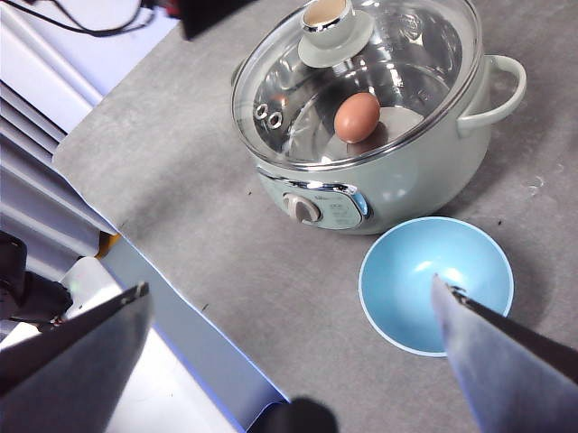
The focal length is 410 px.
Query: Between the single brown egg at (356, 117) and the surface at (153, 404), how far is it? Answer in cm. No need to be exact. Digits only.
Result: 37
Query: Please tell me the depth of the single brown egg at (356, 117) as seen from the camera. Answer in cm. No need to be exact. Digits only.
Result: 42
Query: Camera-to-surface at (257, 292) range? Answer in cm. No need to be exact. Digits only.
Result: 46
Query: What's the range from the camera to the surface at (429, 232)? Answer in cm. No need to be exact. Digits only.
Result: 37
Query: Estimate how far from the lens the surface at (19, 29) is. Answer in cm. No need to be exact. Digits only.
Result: 129
